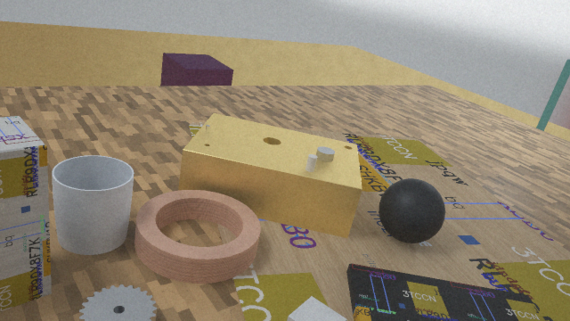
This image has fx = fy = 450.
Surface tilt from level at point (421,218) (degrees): 73
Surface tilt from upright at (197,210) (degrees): 0
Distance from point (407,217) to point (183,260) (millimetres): 218
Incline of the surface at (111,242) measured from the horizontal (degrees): 85
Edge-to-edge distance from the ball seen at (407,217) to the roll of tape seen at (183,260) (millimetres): 131
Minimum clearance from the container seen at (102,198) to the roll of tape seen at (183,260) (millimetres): 6
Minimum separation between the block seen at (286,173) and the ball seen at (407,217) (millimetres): 27
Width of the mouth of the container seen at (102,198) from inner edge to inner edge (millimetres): 58
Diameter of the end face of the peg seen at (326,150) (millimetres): 19
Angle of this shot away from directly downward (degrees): 66
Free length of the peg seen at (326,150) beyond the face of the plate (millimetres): 9
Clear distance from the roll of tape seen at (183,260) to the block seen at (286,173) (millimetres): 9
